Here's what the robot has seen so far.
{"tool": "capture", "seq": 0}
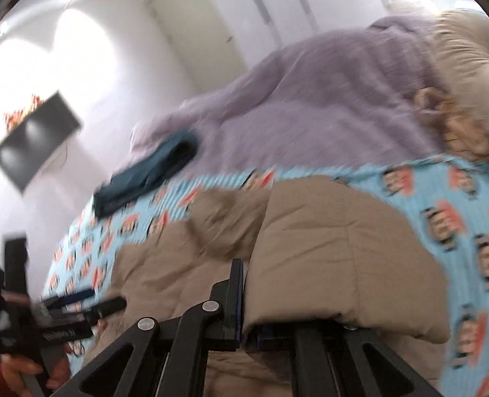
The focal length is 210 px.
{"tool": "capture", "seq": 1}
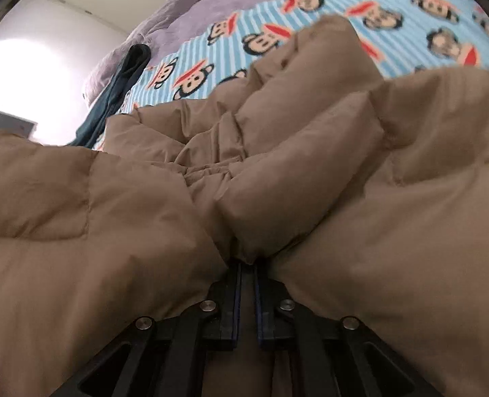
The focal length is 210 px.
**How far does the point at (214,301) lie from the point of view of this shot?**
Approximately 7.7 cm.

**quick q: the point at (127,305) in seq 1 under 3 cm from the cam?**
No

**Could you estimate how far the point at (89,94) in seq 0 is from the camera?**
Depth: 124.6 cm.

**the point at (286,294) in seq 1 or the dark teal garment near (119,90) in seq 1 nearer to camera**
Should be the point at (286,294) in seq 1.

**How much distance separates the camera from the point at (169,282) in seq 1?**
8.4 cm from the camera.

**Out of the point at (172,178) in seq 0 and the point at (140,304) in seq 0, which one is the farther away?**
Probably the point at (172,178) in seq 0.

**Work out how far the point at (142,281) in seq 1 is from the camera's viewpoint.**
About 7.6 cm from the camera.

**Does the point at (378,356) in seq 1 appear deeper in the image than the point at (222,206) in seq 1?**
No

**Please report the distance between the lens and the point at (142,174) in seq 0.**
It's about 62.5 cm away.

